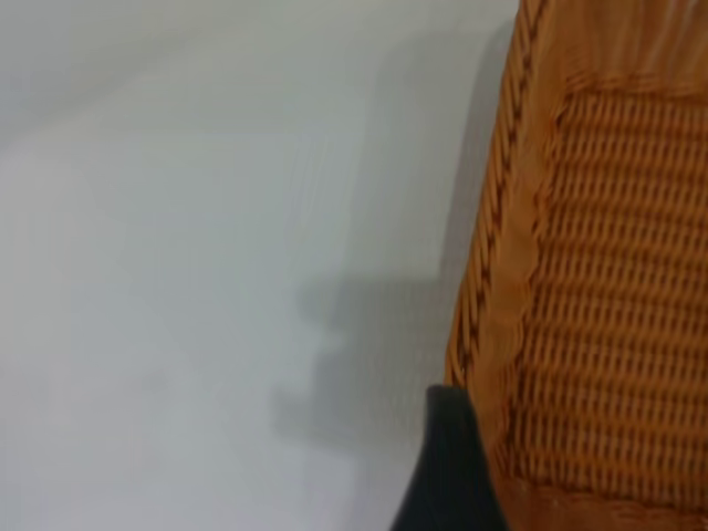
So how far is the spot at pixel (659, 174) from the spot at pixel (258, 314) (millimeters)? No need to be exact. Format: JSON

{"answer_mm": 218}

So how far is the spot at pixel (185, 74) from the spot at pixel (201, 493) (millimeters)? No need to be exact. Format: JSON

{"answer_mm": 241}

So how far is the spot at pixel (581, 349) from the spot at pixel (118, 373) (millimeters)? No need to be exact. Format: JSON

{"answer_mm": 244}

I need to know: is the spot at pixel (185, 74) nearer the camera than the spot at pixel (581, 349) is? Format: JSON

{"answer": false}

